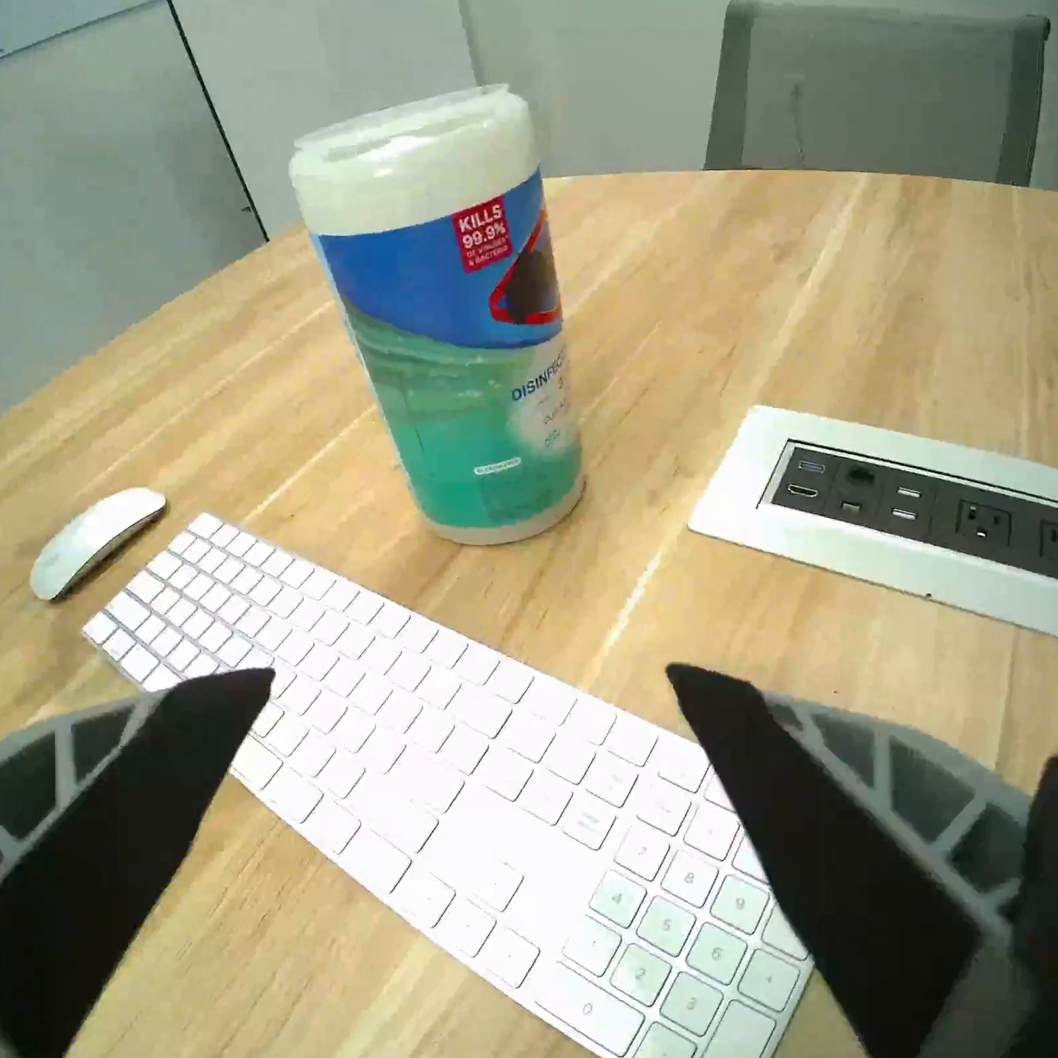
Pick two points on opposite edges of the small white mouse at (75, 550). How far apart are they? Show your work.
Actual size: about 11.0 cm
Edges: (31, 587), (151, 489)
Apparent size = sqrt((151 - 31)^2 + (587 - 489)^2) = 155 px
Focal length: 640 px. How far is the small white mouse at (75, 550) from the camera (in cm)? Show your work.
Depth = focal length * actual size / apparent size = 640 * 11.0 / 155 = 45.4 cm
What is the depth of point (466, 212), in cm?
24.4
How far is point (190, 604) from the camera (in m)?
0.379
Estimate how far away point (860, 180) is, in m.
0.645
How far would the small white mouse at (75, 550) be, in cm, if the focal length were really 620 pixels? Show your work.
Depth = focal length * actual size / apparent size = 620 * 11.0 / 155 = 44.0 cm
